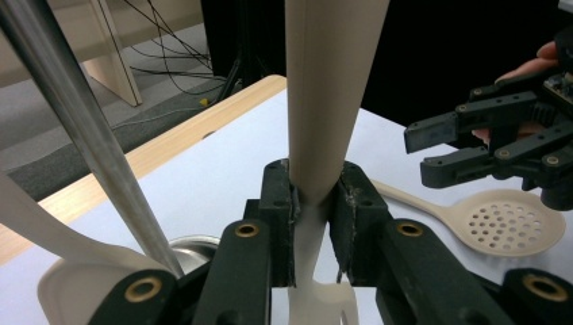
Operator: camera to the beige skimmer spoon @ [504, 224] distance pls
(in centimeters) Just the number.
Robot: 34.3
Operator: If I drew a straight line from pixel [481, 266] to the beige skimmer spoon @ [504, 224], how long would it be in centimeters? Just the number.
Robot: 5.8
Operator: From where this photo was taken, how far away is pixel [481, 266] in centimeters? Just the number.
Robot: 33.2
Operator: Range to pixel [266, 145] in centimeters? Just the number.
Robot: 47.1
